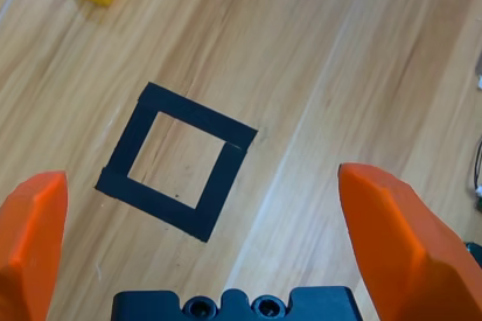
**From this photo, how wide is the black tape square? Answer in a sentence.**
From the image, the width of the black tape square is estimated at 10.1 centimeters.

